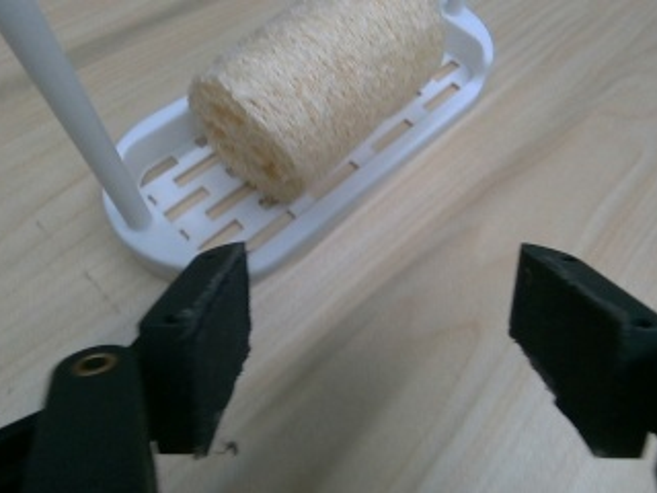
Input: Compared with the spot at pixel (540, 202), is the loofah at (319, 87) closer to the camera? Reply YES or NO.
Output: YES.
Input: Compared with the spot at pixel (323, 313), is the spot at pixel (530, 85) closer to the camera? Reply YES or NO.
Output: NO.
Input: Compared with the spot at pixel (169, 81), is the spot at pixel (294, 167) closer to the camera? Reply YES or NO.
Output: YES.
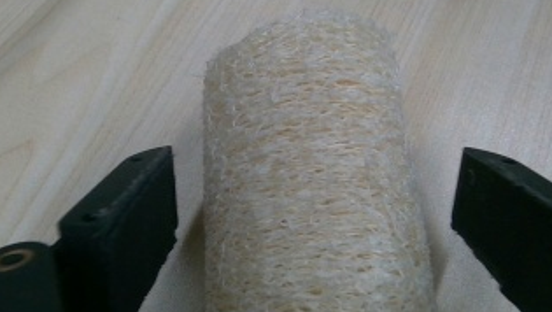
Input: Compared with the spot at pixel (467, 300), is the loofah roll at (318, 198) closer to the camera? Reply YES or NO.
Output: YES.
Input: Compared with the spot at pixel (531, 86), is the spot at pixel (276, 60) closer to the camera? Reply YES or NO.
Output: YES.
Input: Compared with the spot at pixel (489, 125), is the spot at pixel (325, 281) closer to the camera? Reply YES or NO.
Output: YES.
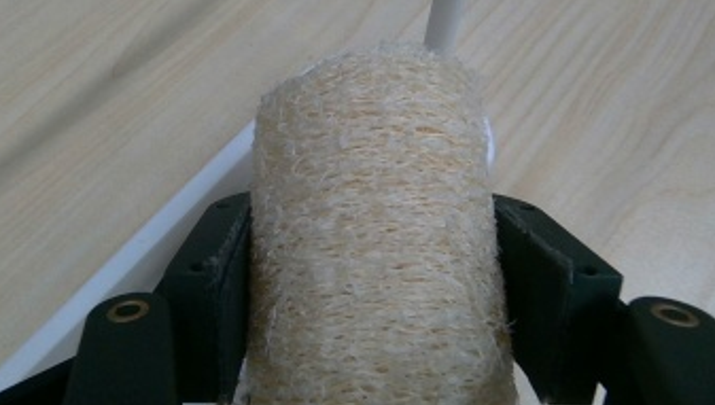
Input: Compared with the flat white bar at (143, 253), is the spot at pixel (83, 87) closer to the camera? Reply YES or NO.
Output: NO.
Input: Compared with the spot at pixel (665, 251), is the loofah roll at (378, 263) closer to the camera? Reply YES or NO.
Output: YES.
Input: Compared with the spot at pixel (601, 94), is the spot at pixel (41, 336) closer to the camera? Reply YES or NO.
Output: YES.
